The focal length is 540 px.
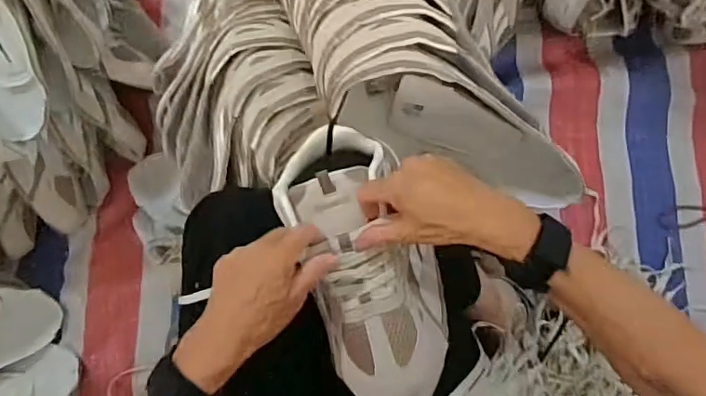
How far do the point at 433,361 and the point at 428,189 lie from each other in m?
0.15

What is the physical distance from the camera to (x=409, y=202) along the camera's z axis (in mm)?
418

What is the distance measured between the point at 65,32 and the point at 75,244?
315 millimetres

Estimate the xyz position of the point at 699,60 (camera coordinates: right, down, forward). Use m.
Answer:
(0.537, -0.214, 0.824)

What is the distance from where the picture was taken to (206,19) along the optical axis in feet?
2.04

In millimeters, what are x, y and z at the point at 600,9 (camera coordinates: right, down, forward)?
(351, -268, 750)

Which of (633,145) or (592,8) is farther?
(633,145)

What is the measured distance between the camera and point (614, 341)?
15.07 inches

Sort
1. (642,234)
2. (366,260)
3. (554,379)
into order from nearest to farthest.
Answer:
1. (366,260)
2. (554,379)
3. (642,234)

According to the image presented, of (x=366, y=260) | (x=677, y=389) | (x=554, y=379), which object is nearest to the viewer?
(x=677, y=389)

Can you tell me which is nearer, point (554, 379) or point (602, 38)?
point (554, 379)

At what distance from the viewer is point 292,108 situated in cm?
55.9

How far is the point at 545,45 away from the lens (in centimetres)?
85.7

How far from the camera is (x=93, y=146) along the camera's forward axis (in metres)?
0.77

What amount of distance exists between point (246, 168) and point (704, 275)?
0.69 metres

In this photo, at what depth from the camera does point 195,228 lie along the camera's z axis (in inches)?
21.43

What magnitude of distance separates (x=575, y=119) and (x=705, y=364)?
0.55 metres

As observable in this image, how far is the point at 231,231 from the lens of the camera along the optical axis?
0.56 m

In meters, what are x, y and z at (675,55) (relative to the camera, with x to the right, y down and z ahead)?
(0.503, -0.224, 0.830)

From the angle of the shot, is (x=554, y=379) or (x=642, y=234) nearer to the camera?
(x=554, y=379)

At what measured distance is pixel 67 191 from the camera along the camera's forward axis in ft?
2.51

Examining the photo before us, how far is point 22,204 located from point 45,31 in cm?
25.7

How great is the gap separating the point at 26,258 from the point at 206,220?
454mm
